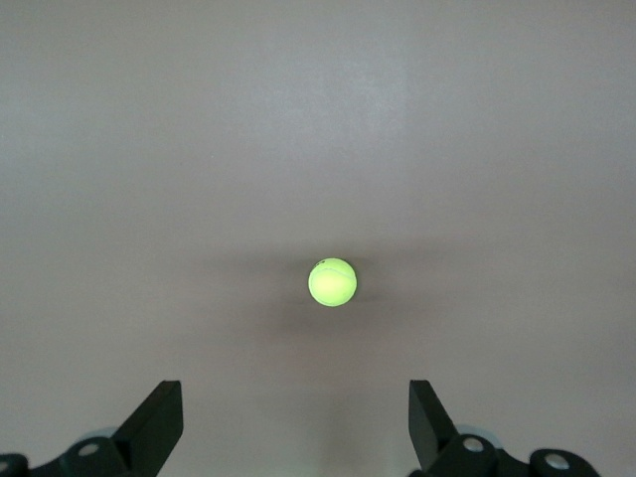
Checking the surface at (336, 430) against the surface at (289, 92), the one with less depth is the surface at (289, 92).
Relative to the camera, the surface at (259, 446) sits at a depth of 0.627 meters.
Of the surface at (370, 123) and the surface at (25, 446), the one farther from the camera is the surface at (25, 446).
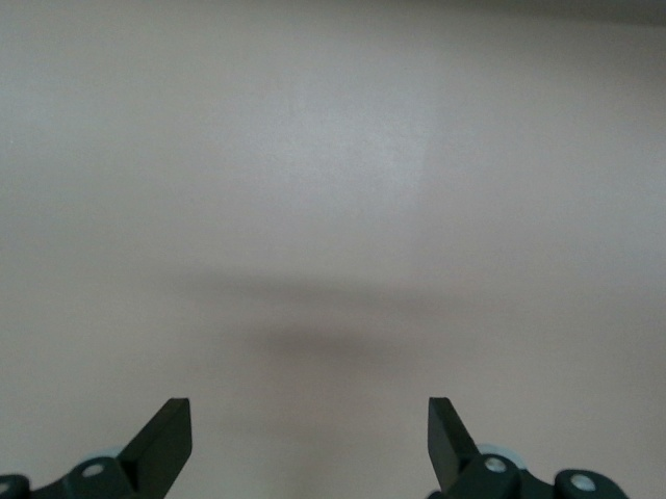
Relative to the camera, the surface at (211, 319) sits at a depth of 0.586 meters.
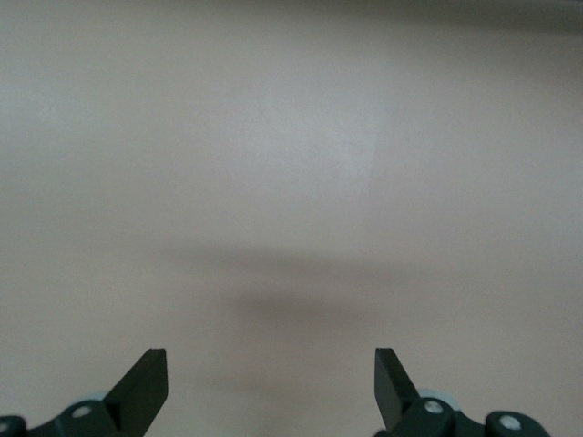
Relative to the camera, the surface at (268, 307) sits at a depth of 0.591 meters.
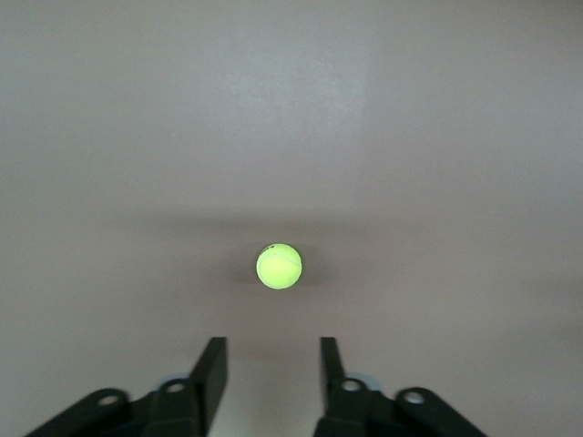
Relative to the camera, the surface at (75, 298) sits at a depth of 0.542 meters.
